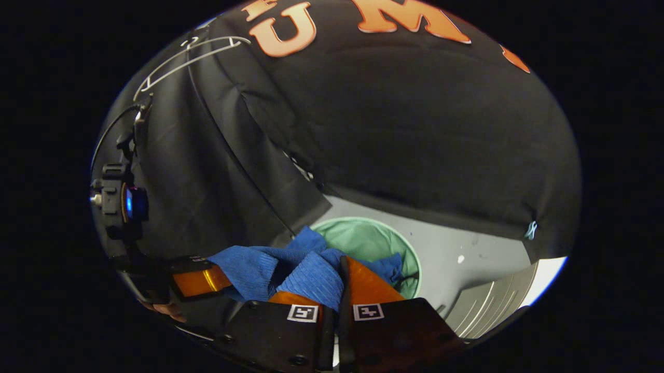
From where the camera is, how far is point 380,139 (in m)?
0.646

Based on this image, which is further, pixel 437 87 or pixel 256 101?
pixel 256 101

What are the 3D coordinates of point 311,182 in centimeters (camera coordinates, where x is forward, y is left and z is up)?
(116.4, 15.6, 6.8)

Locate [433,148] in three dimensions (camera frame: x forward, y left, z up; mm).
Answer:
(554, -395, 189)

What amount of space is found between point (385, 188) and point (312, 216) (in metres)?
0.558

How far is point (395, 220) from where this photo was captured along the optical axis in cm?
103.3

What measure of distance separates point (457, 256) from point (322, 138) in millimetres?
1132

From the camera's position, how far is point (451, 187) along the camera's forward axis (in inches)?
25.88

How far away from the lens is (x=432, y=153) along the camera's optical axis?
573mm

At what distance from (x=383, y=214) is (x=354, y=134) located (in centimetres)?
65.5

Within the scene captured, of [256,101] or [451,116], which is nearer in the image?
[451,116]

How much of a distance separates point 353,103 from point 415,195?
0.608 metres

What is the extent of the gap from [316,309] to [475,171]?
0.777m

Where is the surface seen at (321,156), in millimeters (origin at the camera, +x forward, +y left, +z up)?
(908, 69, 217)

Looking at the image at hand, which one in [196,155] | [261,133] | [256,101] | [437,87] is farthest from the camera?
[261,133]

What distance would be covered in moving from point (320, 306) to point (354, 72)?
2.122 feet

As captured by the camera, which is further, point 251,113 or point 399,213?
point 399,213

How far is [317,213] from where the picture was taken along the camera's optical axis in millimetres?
1185

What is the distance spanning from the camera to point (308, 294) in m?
0.083

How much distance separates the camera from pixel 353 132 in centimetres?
68.1

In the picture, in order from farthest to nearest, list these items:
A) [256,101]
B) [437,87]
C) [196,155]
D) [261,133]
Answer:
[261,133]
[256,101]
[196,155]
[437,87]

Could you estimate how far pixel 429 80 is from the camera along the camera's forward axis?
1.114 ft

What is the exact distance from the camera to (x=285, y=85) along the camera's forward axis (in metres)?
0.579
